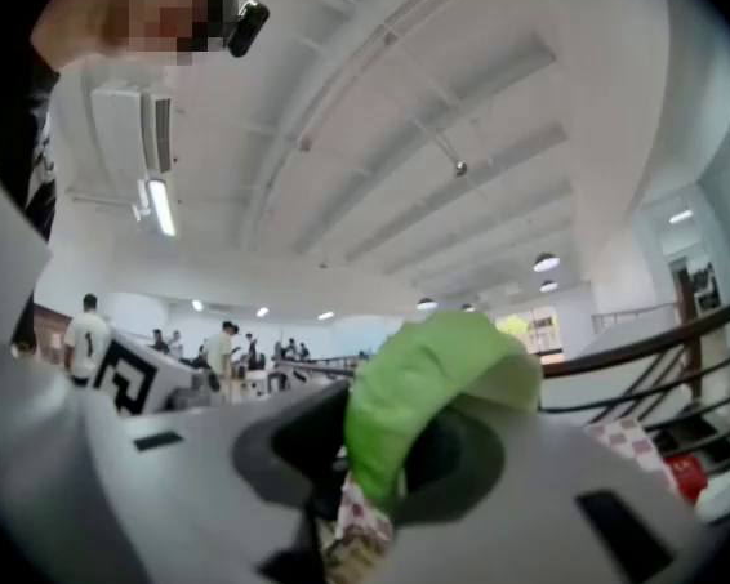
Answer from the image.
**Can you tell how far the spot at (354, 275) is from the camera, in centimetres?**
517.7 cm

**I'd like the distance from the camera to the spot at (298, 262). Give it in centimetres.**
443.7 cm

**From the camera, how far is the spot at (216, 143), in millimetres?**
1644 mm

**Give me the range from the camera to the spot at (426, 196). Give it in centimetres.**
329.9 cm

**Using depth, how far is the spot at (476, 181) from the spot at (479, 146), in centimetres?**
65.6 cm

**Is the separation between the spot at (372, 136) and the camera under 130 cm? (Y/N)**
N

